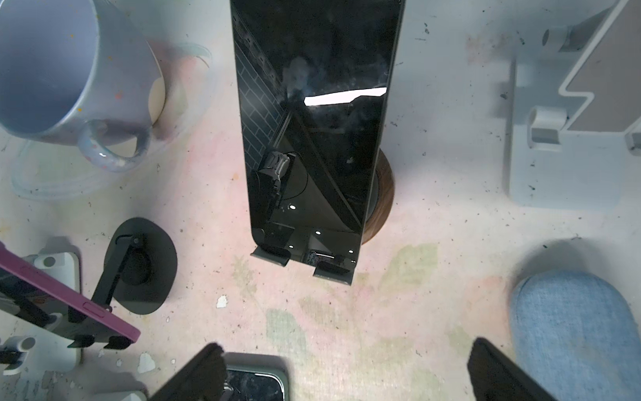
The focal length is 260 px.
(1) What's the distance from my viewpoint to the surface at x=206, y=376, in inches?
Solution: 3.4 in
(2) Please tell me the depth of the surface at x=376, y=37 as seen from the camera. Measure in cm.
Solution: 10.1 cm
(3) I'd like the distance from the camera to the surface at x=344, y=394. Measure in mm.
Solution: 210 mm
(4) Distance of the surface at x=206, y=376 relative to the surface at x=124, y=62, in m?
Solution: 0.221 m
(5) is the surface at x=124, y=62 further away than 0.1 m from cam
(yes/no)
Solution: yes
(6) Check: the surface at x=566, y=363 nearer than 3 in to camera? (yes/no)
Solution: no
